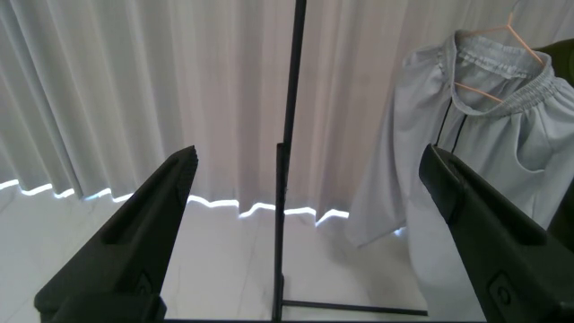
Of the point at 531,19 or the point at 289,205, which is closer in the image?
the point at 531,19

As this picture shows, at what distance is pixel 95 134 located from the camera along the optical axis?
1.434 meters

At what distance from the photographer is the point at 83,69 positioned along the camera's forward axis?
4.143 ft

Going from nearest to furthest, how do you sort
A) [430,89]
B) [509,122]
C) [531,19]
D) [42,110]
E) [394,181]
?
[509,122] < [430,89] < [394,181] < [531,19] < [42,110]

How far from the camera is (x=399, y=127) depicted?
74.3cm

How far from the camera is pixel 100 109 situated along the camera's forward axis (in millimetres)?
1366

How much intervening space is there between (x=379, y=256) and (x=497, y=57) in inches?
41.59

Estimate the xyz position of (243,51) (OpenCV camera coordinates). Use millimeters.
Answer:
(-174, -469, 1226)

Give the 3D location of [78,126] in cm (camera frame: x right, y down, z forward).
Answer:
(-101.7, -17.6, 142.0)

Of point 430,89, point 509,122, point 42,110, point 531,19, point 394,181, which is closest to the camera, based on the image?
point 509,122

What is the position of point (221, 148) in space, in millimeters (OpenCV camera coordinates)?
(-322, -73, 1493)

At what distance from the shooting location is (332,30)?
115.8 centimetres

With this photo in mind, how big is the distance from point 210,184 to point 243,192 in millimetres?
200

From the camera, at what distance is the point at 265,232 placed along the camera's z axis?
149.0 cm

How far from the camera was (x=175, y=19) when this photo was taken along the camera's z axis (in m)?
1.174

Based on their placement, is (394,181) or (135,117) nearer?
(394,181)

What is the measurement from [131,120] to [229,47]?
604mm

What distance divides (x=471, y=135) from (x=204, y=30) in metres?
1.045

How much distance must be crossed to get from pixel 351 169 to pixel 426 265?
31.35 inches

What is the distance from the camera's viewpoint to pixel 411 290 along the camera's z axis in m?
1.241

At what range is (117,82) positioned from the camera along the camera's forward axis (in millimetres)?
1287

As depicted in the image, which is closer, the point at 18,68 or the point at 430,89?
the point at 430,89

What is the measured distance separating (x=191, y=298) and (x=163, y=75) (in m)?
0.956
